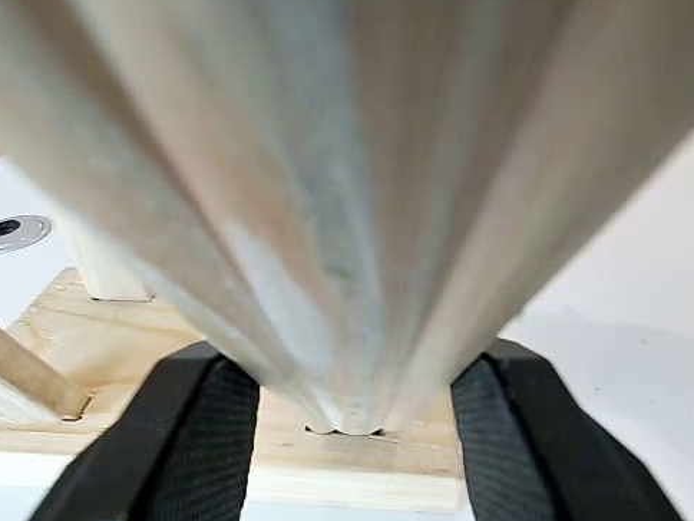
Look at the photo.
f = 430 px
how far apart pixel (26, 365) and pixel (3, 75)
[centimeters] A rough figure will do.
roughly 17 centimeters

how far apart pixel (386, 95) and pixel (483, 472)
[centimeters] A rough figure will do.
roughly 6 centimeters

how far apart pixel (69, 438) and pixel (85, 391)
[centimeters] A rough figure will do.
roughly 2 centimeters

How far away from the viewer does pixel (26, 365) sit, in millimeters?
roughly 171 millimeters

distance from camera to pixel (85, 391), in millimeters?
roughly 182 millimeters

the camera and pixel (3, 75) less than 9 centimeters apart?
yep

